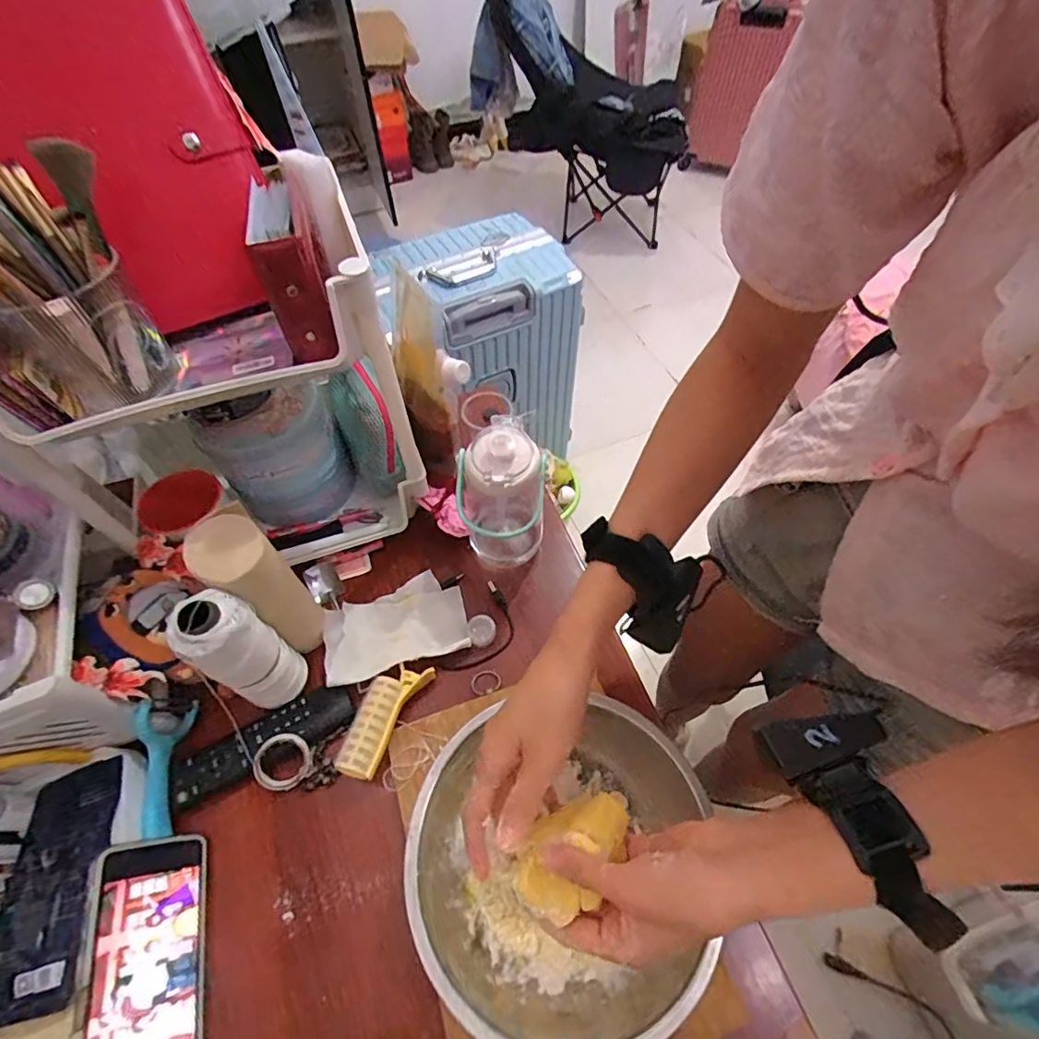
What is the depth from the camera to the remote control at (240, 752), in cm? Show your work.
Edges: (170, 793), (353, 698)
Real span parallel to the image plane ≈ 19.0 cm
Apparent span = √((353 − 170)² + (793 − 698)²) = 206 px
Focal length ≈ 520 px
Distance from the camera = focal length × real span ÷ apparent span = 520 × 19.0 ÷ 206 = 48.0 cm
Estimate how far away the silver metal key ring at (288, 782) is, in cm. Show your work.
Edges: (252, 763), (314, 763)
Real span parallel to the image plane ≈ 5.6 cm
Apparent span = 314 − 252 = 62 px
Distance from the camera = focal length × real span ÷ apparent span = 520 × 5.6 ÷ 62 = 47.0 cm
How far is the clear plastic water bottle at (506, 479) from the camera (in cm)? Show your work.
Edges: (505, 397), (495, 566)
Real span parallel to the image plane ≈ 17.4 cm
Apparent span = √((505 − 495)² + (566 − 397)²) = 169 px
Distance from the camera = focal length × real span ÷ apparent span = 520 × 17.4 ÷ 169 = 53.5 cm
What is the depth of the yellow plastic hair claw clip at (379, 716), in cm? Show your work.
Edges: (409, 670), (344, 775)
Real span parallel to the image plane ≈ 11.5 cm
Apparent span = √((409 − 344)² + (775 − 670)²) = 123 px
Distance from the camera = focal length × real span ÷ apparent span = 520 × 11.5 ÷ 123 = 48.6 cm
